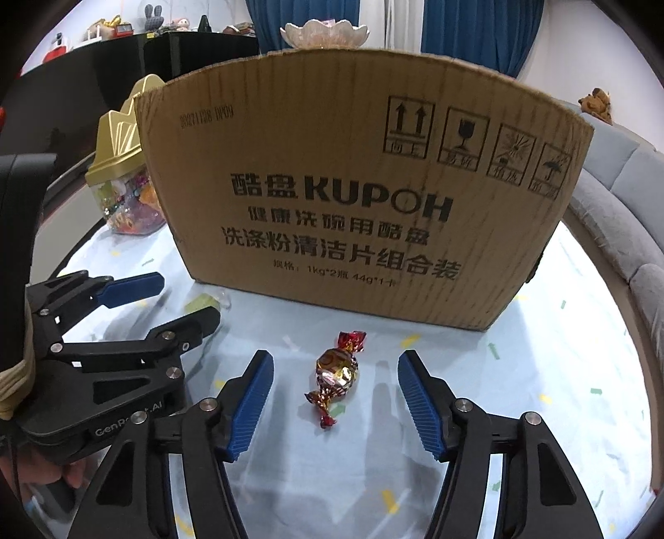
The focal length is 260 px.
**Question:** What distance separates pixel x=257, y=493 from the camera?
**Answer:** Roughly 91 mm from the viewpoint.

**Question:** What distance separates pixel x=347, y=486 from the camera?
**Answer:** Roughly 96 mm from the viewpoint.

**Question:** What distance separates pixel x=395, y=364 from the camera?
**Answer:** Roughly 144 mm from the viewpoint.

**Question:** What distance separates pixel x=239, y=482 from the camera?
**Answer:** Roughly 94 mm from the viewpoint.

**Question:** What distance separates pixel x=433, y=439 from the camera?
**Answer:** Roughly 67 mm from the viewpoint.

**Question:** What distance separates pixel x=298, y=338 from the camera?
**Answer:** Roughly 155 mm from the viewpoint.

